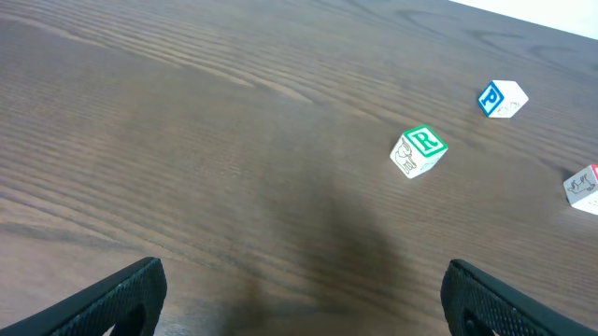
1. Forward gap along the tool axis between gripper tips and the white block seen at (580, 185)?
0.167 metres
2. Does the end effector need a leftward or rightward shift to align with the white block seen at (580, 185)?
right
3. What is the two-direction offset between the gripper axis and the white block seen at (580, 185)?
0.253 metres right / 0.061 metres down
